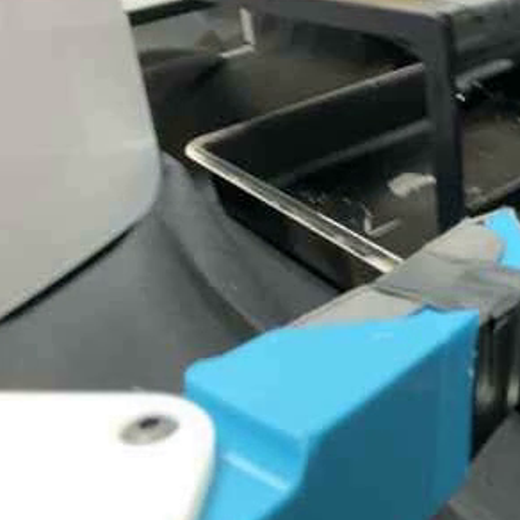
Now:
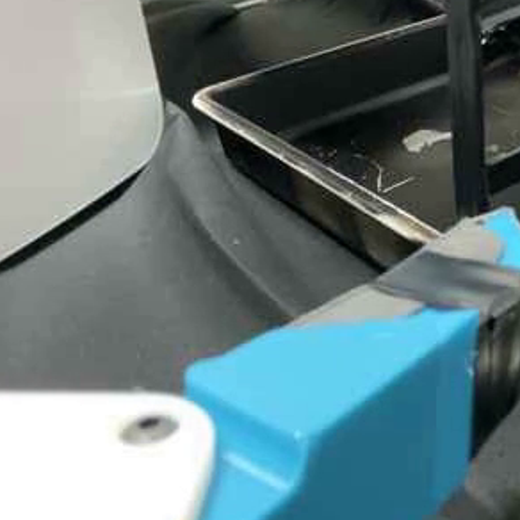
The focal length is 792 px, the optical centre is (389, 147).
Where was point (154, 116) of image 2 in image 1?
[151, 167]
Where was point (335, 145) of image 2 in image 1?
[323, 189]
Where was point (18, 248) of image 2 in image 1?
[22, 298]
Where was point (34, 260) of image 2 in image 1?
[38, 310]
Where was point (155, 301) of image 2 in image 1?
[157, 346]
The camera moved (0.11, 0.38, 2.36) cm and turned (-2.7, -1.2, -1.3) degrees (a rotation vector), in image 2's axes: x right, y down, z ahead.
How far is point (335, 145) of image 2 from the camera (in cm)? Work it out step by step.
Match in image 1: (323, 189)
Lens distortion: small
Without the rotation = (323, 189) rotated by (2.7, 1.2, 1.3) degrees = (339, 150)
Parallax in y = 150 - 145 = 5 px, too small to triangulate
Estimated depth ≈ 49.1 cm
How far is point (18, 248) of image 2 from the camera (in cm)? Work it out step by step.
Match in image 1: (22, 298)
Lens distortion: too large to triangulate
Estimated depth ≈ 40.0 cm
